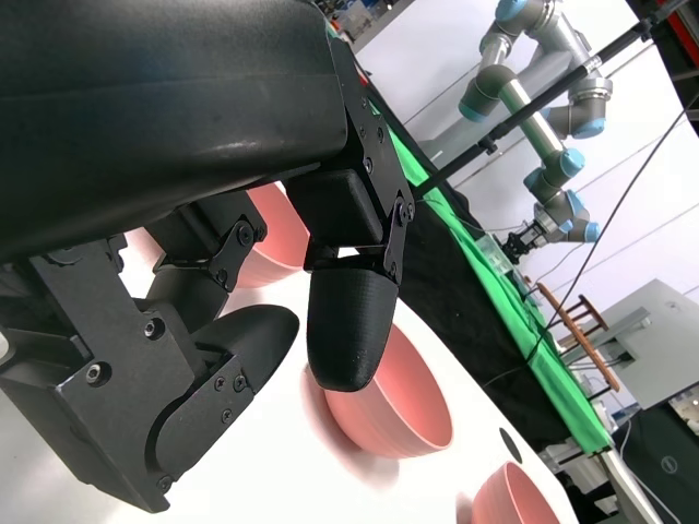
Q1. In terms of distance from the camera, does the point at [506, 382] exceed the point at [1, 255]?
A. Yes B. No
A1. A

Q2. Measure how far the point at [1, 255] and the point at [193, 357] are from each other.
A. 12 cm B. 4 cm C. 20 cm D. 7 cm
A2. B

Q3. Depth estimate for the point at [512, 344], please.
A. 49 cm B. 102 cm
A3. B

